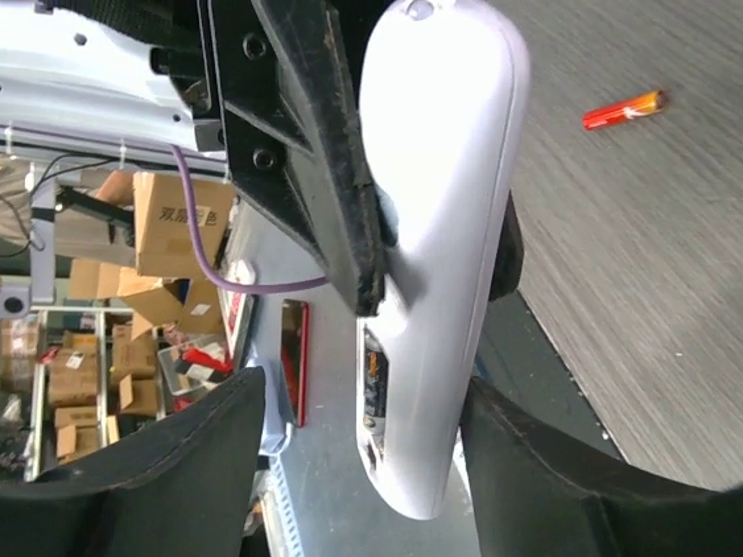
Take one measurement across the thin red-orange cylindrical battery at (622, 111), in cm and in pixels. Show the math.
Real span ~ 4.2 cm
Endpoints: (582, 125), (665, 98)
Span in pixels = sqrt((665 - 582)**2 + (125 - 98)**2) = 87 px
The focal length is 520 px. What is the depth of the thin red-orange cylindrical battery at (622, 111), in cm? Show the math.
Depth = focal length * real span / span in pixels = 520 * 4.2 / 87 = 25.1 cm
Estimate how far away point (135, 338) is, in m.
3.498
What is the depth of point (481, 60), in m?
0.078
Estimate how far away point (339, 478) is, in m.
0.544
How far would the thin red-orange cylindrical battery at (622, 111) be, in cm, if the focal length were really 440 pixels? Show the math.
Depth = focal length * real span / span in pixels = 440 * 4.2 / 87 = 21.2 cm
